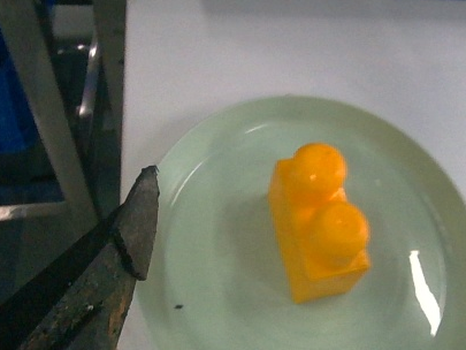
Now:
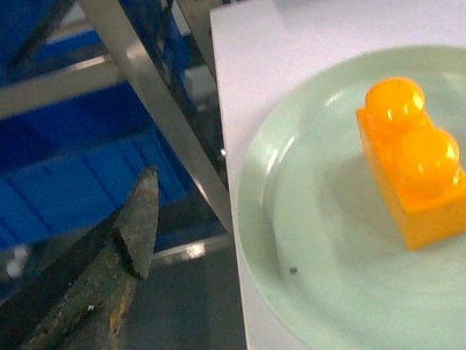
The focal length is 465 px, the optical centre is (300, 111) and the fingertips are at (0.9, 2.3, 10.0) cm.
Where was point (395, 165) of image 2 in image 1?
[307, 229]
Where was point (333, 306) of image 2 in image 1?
out of view
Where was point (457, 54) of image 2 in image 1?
[373, 122]
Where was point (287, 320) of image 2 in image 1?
out of view
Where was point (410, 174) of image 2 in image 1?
[320, 243]
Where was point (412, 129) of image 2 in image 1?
[330, 199]
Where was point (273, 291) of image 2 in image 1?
[155, 326]
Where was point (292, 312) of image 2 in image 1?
out of view
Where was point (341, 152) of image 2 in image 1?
[245, 188]
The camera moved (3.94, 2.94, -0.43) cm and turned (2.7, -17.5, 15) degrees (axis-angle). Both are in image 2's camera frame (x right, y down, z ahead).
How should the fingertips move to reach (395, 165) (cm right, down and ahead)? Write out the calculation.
Match in image 1: (307, 229)
Lens distortion: small
Without the rotation = (307, 229) rotated by (-2.7, 17.5, -15) degrees = (491, 235)
Disparity in x = 491 - 395 = 96 px
Pixels from centre = 491 - 300 = 191 px
Depth = (focal length * move right - pixels from centre * move ahead) / disparity = (465 * 3.94 - 191 * (-0.43)) / 96 = (1832.1 - (-82.13)) / 96 = 1914.23 / 96 = 19.9 cm
Right of the camera = (x - centre x) * depth / focal length = (395 - 300) * 19.9 / 465 = 4.1 cm
Down from the camera = (y - centre y) * depth / focal length = (165 - 111) * 19.9 / 465 = 2.3 cm
From the fingertips = (right, down, depth) - fingertips = (4.1, 2.3, 19.9) - (0.9, 2.3, 10.0) = (3.2, 0.0, 9.9) cm
If I closed now, would that point be between the fingertips? no
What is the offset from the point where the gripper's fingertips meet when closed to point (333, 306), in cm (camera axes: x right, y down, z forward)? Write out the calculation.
Match in image 1: out of view, so can't triangulate
Estimated depth: about 20.7 cm
Right of the camera = (x - centre x) * depth / focal length = (333 - 300) * 20.7 / 465 = 1.5 cm
Down from the camera = (y - centre y) * depth / focal length = (306 - 111) * 20.7 / 465 = 8.7 cm
From the fingertips = (right, down, depth) - fingertips = (1.5, 8.7, 20.7) - (0.9, 2.3, 10.0) = (0.6, 6.4, 10.7) cm
If I closed now, would that point be between the fingertips? no
